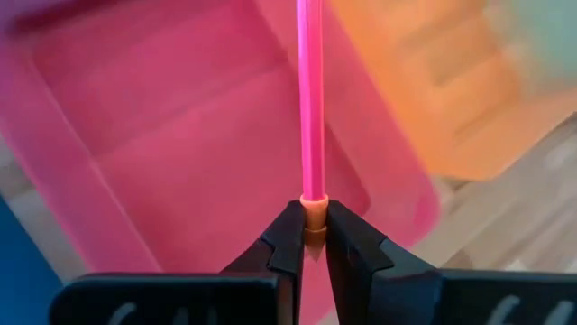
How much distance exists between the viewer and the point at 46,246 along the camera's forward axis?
0.19 m

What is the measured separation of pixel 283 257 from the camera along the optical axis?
0.06 m

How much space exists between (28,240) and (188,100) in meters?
0.14

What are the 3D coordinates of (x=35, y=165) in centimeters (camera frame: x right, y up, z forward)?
(-17.0, 0.0, 19.3)

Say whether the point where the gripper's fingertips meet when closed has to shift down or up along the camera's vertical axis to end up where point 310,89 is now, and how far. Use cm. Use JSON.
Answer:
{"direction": "up", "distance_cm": 4.3}

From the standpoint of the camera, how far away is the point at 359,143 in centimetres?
23.5

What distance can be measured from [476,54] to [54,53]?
1.200ft

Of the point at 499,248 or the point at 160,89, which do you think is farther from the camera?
the point at 499,248

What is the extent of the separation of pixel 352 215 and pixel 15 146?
0.23m

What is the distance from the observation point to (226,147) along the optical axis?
0.736 ft

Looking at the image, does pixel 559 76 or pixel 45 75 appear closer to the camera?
pixel 45 75

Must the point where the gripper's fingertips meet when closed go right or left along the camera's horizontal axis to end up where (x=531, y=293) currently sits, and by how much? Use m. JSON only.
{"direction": "right", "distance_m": 0.020}

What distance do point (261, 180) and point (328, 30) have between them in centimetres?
11.8

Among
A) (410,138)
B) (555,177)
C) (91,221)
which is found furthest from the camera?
(555,177)

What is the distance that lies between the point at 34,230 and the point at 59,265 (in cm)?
2.8

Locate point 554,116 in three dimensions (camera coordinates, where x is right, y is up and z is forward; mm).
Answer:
(282, 51, 308)

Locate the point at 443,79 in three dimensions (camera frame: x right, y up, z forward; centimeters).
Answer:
(14.6, 8.2, 27.8)

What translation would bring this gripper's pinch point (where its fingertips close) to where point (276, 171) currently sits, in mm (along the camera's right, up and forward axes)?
(-21, 14, 122)

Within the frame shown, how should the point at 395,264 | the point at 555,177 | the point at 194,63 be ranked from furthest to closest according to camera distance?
the point at 555,177 > the point at 194,63 > the point at 395,264

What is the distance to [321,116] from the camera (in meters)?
0.10

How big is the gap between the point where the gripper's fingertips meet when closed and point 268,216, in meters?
0.12

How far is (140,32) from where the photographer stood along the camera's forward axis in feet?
0.71

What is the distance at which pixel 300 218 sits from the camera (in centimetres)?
8.9

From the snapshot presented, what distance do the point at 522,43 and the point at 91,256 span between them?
0.44 m

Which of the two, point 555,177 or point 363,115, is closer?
point 363,115

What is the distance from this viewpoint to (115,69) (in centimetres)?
21.0

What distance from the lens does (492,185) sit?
0.28m
